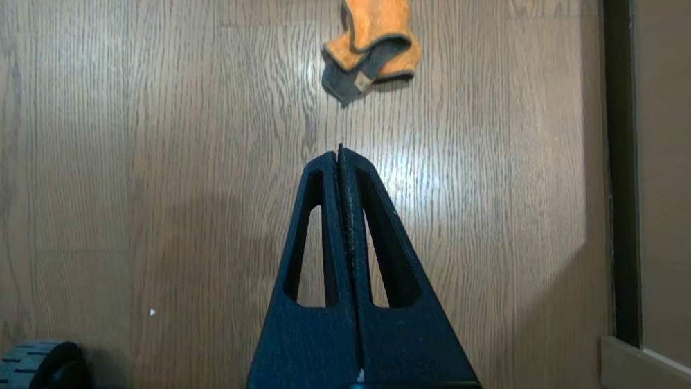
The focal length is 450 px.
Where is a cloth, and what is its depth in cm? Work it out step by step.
Location: (372, 55)
Edge pixels: (323, 45), (409, 10)
Size in pixels = sqrt((409 - 323)^2 + (45 - 10)^2) = 93 px
Real size: about 11.4 cm
Depth = focal length * real size / size in pixels = 450 * 11.4 / 93 = 55.2 cm
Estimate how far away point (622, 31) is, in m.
0.54
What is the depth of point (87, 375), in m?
0.58
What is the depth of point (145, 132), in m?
0.60
